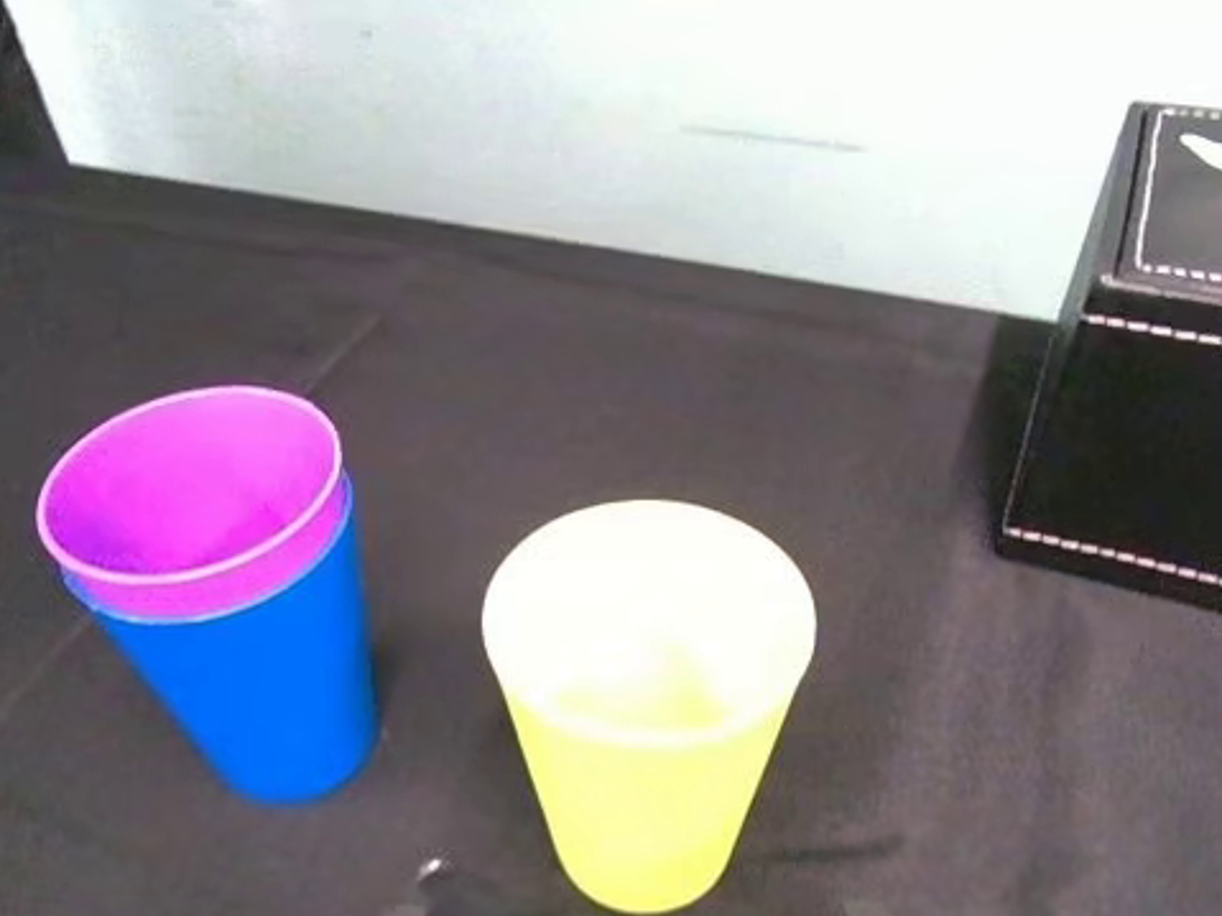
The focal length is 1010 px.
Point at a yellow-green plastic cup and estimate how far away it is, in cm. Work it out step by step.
Pixel: (646, 626)
Edges: (556, 853), (696, 505)
Span in pixels = sqrt((696 - 556)**2 + (853 - 505)**2) = 375 px
Real span ~ 8.7 cm
Depth = focal length * real span / span in pixels = 1010 * 8.7 / 375 = 23.4 cm
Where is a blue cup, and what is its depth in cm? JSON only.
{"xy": [266, 682], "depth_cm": 22.3}
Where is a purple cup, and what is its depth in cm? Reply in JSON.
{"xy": [205, 493], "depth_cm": 24.6}
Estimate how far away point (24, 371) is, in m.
0.42
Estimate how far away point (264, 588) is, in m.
0.20
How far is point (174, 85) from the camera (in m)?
0.83
